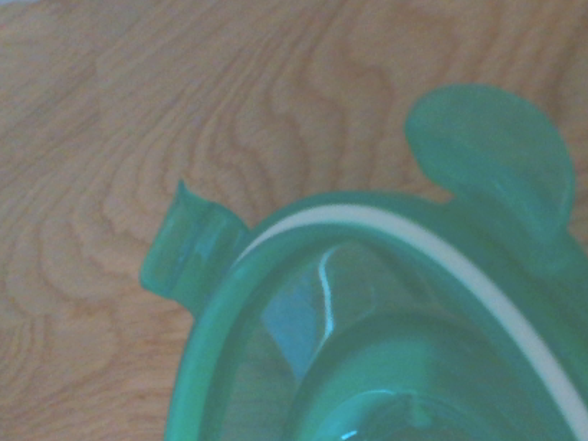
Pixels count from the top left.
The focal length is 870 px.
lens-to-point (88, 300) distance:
0.309 metres
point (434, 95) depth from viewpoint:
0.176 metres
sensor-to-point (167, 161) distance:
0.267 metres
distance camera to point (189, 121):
0.258 metres
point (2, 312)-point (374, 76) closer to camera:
point (374, 76)
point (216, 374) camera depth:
0.211 metres
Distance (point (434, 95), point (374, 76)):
0.023 metres
